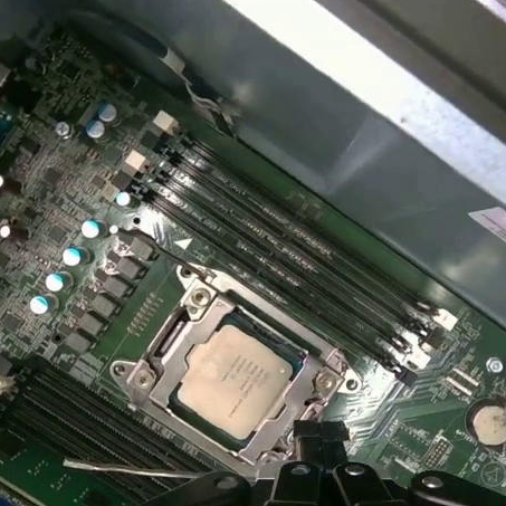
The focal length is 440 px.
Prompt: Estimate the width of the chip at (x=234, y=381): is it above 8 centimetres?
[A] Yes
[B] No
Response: [B] No

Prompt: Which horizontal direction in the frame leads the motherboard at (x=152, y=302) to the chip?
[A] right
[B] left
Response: [A] right

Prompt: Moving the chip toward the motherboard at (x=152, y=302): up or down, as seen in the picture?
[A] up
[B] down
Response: [A] up

